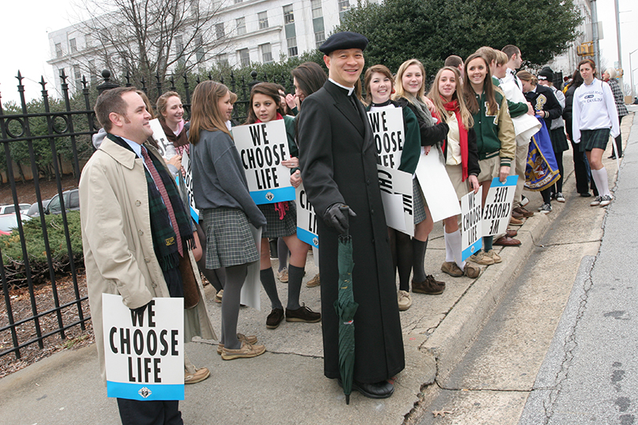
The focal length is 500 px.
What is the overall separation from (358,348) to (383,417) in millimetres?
387

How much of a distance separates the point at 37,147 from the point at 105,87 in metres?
32.0

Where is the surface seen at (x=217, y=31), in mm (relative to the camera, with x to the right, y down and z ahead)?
(-4107, -7322, 20266)

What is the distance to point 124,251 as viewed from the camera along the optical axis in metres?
2.37

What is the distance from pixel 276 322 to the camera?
412cm

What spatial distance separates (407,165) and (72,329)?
348cm

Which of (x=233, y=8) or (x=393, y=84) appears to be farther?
(x=233, y=8)

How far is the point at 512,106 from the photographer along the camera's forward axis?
5.60m

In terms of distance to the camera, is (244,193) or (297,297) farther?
(297,297)

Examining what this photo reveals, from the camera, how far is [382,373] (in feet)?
9.39

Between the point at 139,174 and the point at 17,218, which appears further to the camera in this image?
the point at 17,218

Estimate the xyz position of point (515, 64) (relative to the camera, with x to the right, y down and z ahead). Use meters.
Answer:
(2.56, -1.93, 6.54)

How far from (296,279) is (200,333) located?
1146mm

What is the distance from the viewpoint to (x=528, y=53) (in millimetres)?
20312

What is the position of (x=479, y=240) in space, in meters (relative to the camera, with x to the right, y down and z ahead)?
(1.58, 0.27, 4.94)

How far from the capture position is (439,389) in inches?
125

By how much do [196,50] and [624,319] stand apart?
1584 centimetres

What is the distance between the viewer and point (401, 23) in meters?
19.5

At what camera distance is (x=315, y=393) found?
303cm

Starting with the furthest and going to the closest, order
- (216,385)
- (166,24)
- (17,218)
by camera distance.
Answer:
1. (166,24)
2. (17,218)
3. (216,385)

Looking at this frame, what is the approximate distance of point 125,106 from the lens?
2.56 meters

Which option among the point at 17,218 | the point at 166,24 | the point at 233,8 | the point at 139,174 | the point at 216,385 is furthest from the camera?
the point at 233,8

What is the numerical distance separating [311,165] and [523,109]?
12.4 ft
